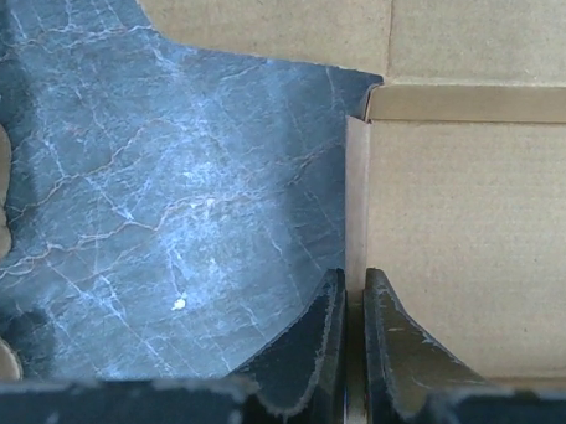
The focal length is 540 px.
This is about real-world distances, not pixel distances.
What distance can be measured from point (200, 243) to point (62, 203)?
0.142 feet

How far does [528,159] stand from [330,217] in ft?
0.217

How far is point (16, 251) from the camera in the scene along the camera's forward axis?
18.0 centimetres

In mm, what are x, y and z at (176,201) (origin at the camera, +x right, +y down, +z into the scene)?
(-32, -3, 174)

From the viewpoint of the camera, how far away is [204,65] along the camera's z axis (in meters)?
0.167

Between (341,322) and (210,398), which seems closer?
(210,398)

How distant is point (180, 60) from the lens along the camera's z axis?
16.7 cm

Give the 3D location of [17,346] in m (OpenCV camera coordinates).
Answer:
(-0.084, 0.043, 0.185)

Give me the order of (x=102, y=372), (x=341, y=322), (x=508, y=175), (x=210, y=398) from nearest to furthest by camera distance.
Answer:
(x=210, y=398), (x=341, y=322), (x=508, y=175), (x=102, y=372)

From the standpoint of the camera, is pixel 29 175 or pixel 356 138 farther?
pixel 29 175

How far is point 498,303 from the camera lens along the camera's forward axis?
171 mm

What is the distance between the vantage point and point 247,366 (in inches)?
3.38

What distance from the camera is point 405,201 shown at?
168mm

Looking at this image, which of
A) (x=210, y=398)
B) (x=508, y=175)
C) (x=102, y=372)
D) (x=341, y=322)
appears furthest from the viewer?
(x=102, y=372)

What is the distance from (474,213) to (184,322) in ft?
0.331

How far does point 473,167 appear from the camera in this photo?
0.164 meters

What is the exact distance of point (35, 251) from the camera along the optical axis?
0.179 metres

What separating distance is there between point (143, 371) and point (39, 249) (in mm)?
51

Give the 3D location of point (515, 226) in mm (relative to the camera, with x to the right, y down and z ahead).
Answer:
(76, 5, 166)

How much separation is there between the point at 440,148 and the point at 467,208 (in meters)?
0.022

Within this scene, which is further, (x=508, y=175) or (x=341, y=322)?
(x=508, y=175)

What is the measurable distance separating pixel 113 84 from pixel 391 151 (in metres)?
0.086

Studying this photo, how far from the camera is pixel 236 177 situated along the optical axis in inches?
6.78
